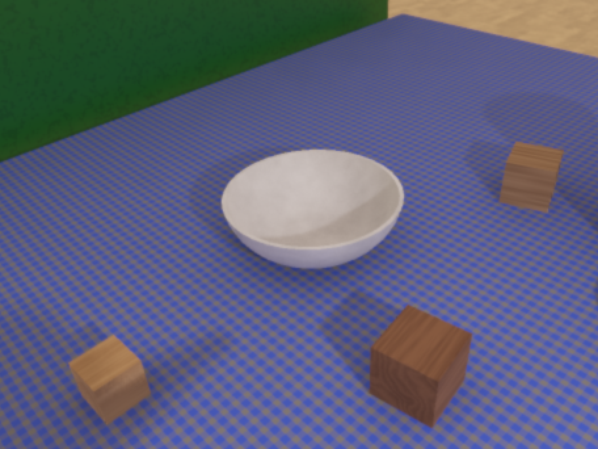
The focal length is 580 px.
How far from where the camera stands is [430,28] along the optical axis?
0.863 meters

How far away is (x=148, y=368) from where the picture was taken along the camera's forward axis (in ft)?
1.182

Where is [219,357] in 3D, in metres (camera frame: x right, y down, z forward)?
(-0.050, 0.083, 0.364)

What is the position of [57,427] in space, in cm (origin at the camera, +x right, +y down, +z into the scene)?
(-13.7, 11.4, 32.9)

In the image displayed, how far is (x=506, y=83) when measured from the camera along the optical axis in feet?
2.246

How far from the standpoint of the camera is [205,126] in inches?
24.86

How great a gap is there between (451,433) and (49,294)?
29.2cm

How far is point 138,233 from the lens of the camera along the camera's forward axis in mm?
477

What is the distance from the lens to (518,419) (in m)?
0.316

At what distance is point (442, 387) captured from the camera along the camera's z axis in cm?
30.2

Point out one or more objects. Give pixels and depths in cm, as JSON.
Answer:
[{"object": "cube", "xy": [110, 378], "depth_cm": 31.8}, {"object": "block", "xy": [530, 176], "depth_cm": 45.9}, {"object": "bowl", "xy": [312, 206], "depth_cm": 48.5}]

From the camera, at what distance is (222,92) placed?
27.78 inches
